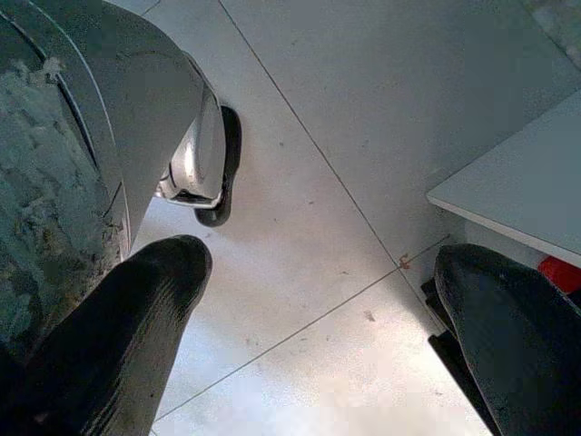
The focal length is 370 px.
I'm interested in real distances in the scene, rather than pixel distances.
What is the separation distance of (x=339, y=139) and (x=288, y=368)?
41.7 cm

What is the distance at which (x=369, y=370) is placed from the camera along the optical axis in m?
0.672

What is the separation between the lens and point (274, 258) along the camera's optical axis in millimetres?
629

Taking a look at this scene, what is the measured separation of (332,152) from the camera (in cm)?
62.0

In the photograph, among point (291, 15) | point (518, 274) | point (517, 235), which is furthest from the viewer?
point (291, 15)

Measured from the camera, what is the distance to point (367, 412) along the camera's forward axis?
0.690 metres

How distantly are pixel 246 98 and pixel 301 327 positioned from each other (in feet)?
1.324

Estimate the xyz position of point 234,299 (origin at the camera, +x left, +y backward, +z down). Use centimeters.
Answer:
(9.8, -64.9, 15.1)

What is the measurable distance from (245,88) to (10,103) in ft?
1.773

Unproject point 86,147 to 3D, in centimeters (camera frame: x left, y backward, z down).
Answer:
(5.5, -9.9, -1.8)

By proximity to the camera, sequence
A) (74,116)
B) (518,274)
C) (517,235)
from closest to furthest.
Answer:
(518,274) < (74,116) < (517,235)

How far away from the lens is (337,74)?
0.592m

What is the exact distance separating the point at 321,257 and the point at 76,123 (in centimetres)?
55.4

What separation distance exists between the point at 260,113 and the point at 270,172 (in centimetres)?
9.6

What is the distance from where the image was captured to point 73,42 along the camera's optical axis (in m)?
0.109

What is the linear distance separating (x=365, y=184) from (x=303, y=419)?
1.478 feet

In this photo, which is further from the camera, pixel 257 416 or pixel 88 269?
pixel 257 416

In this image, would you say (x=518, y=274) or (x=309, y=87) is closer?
(x=518, y=274)

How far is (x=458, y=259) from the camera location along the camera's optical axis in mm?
89

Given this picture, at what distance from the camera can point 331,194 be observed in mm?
627

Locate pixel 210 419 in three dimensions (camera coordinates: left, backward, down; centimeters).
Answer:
(14.9, -68.4, 38.5)

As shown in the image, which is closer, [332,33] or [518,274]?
[518,274]

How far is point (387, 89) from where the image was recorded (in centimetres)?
60.2
